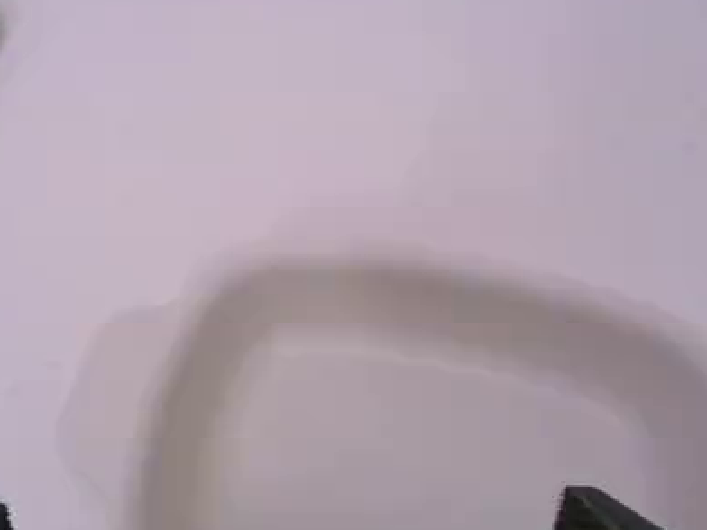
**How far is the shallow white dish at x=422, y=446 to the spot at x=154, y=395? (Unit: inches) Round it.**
Roughly 4 in

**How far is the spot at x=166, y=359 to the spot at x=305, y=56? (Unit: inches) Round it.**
Roughly 7 in

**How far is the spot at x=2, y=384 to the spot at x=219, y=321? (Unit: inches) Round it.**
Roughly 4 in

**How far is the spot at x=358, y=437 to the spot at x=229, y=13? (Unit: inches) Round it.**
Roughly 9 in

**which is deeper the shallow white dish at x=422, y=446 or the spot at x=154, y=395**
The shallow white dish at x=422, y=446

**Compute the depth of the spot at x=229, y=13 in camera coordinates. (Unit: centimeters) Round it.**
Roughly 37 cm

